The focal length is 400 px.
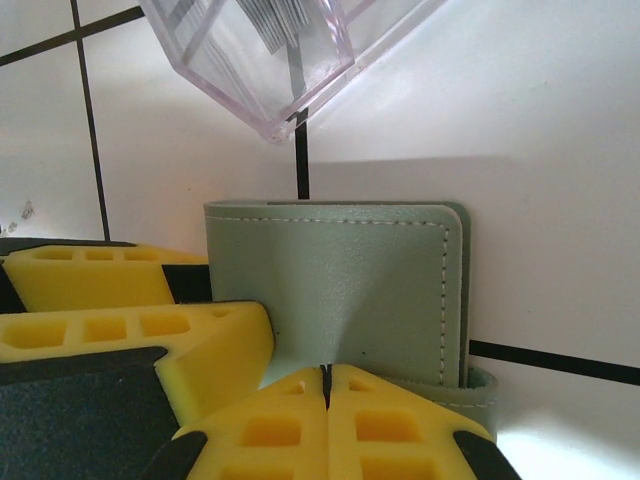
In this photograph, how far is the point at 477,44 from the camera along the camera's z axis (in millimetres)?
85

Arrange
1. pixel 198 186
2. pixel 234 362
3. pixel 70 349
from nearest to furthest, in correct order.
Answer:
pixel 70 349
pixel 234 362
pixel 198 186

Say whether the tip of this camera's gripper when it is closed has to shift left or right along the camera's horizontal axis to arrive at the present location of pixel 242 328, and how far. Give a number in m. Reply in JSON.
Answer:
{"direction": "left", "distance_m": 0.021}

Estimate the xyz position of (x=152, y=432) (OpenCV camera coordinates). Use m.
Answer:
(-0.031, 0.035, 0.074)

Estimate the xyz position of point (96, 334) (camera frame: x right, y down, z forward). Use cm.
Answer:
(-4.7, 1.9, 8.2)

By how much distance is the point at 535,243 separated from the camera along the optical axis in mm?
87

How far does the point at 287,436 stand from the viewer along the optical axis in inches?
2.79

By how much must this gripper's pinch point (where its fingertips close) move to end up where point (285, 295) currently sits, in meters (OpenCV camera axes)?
(-0.011, -0.021, 0.012)

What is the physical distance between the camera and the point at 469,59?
0.283 feet

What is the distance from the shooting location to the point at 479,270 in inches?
3.69

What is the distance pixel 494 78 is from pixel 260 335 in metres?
0.082

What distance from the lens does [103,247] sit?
127 mm

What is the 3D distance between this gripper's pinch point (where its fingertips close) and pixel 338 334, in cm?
1.3

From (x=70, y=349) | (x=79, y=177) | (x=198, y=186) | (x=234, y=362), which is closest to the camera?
(x=70, y=349)

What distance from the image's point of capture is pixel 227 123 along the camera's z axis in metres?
0.123

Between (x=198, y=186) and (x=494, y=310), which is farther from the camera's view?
(x=198, y=186)

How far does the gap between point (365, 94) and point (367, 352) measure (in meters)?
0.064

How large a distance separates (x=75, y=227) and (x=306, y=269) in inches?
5.26

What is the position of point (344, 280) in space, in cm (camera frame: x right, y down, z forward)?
(0.6, 0.9, 9.3)

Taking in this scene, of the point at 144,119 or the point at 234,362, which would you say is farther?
the point at 144,119

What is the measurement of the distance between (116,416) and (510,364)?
8.5cm

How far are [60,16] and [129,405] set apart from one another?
0.528ft

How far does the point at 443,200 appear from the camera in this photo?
0.095 m

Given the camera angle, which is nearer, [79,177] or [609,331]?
[609,331]

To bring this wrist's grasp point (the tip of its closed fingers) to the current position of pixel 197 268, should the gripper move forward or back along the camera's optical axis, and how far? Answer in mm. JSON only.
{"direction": "forward", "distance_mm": 32}

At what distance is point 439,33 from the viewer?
0.290ft

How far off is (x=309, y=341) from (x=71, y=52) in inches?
5.88
